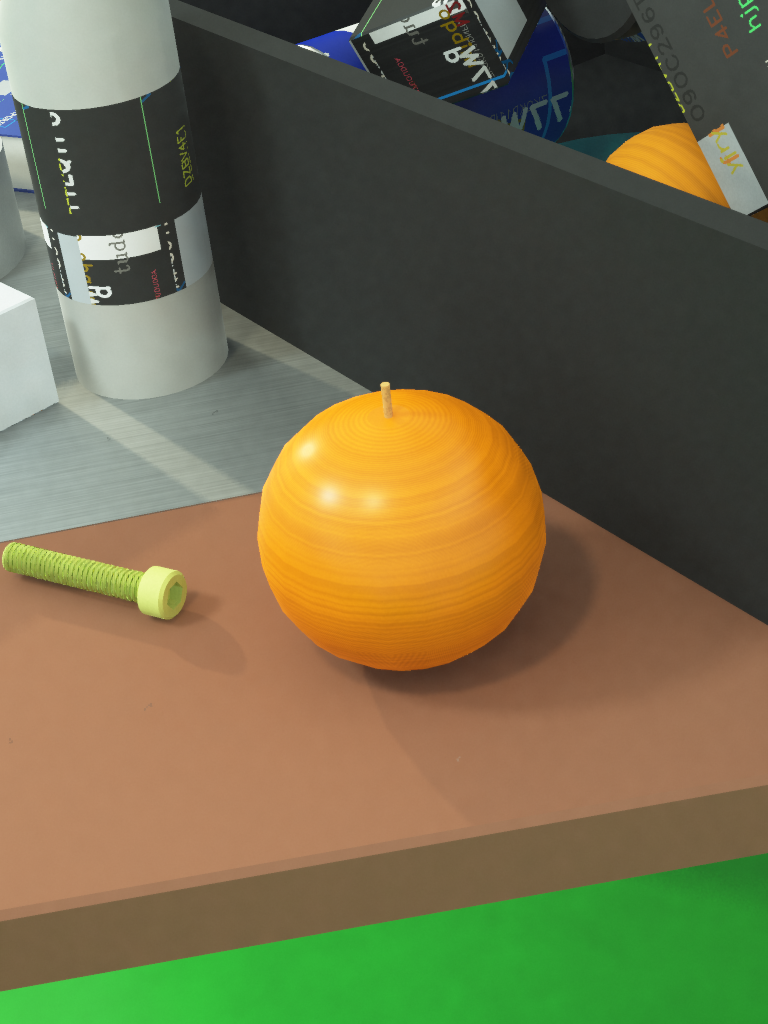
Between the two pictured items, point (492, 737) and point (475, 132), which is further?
point (475, 132)

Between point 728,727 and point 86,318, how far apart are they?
29.4cm

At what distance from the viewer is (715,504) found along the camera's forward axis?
50.7cm

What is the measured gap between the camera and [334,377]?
25.85 inches

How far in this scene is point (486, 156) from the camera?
527 mm

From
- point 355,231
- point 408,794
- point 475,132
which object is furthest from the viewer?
point 355,231

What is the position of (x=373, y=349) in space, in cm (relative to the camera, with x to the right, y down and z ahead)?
(-0.4, -5.9, 63.1)

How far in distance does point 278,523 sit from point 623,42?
495 millimetres

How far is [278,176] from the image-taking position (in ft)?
2.082

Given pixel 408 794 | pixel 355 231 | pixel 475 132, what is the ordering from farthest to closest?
pixel 355 231 → pixel 475 132 → pixel 408 794

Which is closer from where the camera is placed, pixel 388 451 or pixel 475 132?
pixel 388 451

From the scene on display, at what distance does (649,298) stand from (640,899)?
990 mm

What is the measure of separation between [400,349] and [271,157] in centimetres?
8.7

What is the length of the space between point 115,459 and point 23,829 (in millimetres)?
185

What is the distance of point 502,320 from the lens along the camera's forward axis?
0.556 metres

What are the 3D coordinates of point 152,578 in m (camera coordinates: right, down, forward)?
(-0.071, 0.020, 0.536)

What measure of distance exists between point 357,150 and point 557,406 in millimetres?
113

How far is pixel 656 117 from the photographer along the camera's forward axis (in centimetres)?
82.4

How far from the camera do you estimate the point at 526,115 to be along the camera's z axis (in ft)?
2.314

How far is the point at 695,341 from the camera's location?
0.484 m

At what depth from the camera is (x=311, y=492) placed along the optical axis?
473mm

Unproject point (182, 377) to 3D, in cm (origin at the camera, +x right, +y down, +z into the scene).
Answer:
(-7.6, -5.1, 65.7)

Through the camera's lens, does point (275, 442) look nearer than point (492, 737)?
No
